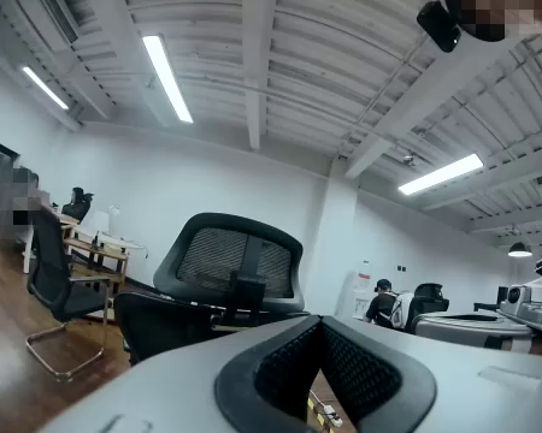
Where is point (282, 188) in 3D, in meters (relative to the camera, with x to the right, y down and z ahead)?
(0.181, -0.471, 3.012)

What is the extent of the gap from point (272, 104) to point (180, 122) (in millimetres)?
1811

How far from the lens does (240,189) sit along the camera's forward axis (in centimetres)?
298.0

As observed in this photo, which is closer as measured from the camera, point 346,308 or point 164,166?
point 346,308

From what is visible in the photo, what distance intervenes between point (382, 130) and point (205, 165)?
267.0 centimetres

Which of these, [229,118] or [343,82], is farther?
[229,118]

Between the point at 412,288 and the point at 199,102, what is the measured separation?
5.05 m

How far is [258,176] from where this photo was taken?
9.948ft

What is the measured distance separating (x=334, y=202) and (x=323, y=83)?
170.0 cm

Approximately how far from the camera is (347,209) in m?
2.74

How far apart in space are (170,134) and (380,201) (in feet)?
13.11

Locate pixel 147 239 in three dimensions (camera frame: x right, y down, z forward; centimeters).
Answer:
(-198.4, 33.7, 275.7)

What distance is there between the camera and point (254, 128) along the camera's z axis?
247.0cm

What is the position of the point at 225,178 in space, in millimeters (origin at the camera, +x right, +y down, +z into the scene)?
(-740, -614, 3003)

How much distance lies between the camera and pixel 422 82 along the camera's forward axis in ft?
3.55

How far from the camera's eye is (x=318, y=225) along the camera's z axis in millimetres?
2781

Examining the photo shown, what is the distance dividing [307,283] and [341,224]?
106.0 centimetres

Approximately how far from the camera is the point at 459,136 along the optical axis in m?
1.42

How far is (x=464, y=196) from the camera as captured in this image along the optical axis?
2027 millimetres

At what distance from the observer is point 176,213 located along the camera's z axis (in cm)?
286.2
